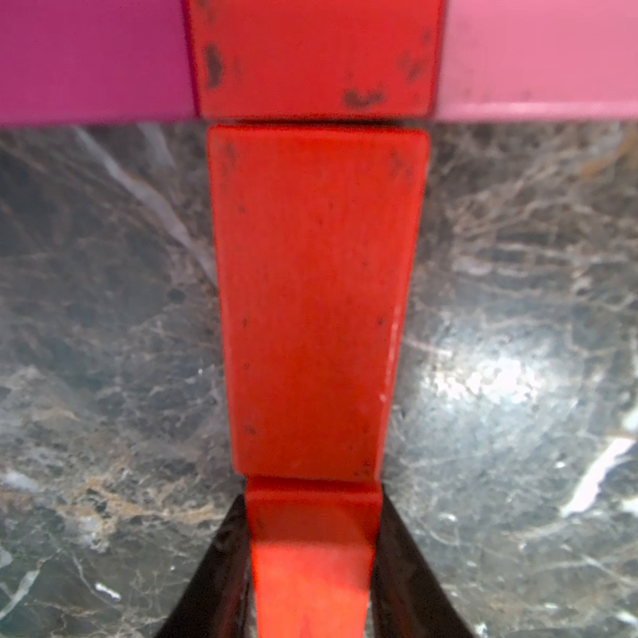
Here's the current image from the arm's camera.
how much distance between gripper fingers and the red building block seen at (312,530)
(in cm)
around 1.8 cm
